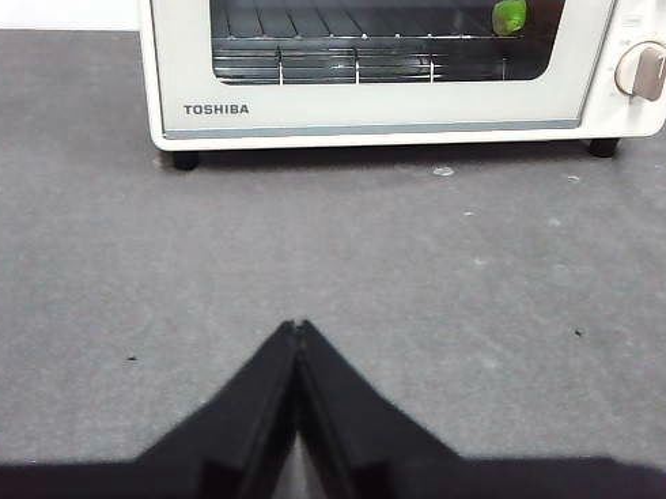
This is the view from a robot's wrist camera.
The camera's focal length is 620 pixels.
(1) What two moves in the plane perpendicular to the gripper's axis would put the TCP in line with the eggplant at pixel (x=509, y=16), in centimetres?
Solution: It's 13.5 cm to the right and 5.2 cm up.
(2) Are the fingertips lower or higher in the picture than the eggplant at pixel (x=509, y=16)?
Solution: The fingertips are lower in the picture.
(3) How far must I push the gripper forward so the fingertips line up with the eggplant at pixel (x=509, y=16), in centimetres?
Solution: 31.2 cm ahead.
